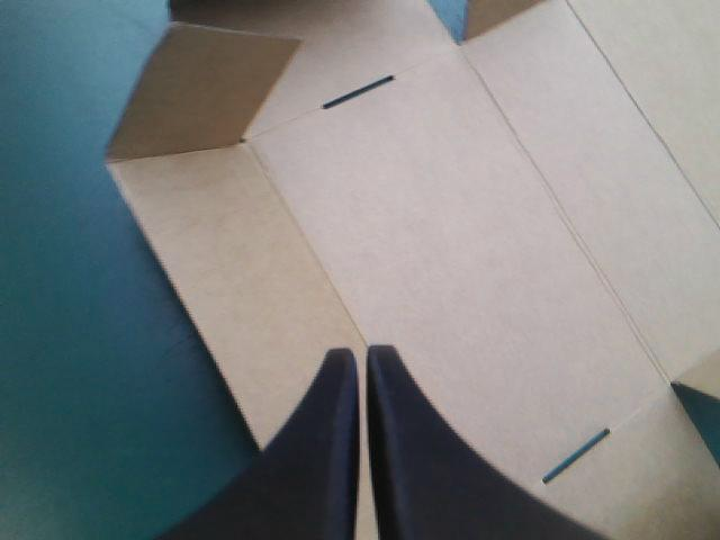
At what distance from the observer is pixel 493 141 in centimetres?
41.6

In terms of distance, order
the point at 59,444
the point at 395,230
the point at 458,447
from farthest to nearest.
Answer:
the point at 395,230 → the point at 59,444 → the point at 458,447

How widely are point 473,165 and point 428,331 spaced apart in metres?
0.128

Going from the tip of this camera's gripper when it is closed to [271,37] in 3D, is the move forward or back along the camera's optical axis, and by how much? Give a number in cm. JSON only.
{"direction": "forward", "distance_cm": 17.9}

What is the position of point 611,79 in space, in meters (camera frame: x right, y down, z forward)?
(0.207, -0.132, 0.454)

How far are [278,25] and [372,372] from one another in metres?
0.357

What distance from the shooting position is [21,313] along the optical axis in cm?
31.9

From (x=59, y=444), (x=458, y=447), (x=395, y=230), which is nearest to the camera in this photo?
(x=458, y=447)

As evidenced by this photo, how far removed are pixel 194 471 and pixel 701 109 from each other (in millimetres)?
472

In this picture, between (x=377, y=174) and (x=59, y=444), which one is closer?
(x=59, y=444)

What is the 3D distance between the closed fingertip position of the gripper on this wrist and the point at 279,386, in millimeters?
229

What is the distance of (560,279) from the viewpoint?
0.398 m

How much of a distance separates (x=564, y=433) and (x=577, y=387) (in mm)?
32

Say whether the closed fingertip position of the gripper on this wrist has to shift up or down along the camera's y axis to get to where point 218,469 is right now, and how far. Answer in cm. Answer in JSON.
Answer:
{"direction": "down", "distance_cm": 9.8}

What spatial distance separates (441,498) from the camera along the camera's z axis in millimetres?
65

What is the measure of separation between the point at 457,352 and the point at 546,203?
0.133 meters

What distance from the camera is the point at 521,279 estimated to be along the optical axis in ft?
1.283

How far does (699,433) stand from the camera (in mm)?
391

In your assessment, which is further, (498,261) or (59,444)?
(498,261)

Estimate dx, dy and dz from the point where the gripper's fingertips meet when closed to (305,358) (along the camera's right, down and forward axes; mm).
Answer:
(-33, 40, 225)

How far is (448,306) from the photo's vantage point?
0.374 meters

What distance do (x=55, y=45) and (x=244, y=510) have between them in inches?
15.25

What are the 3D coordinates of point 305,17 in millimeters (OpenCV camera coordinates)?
(-37, -165, 410)

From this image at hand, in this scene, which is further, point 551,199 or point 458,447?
point 551,199

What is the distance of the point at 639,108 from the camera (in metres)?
0.453

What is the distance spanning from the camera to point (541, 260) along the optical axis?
0.398 meters

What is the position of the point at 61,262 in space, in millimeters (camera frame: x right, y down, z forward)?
(-173, 12, 331)
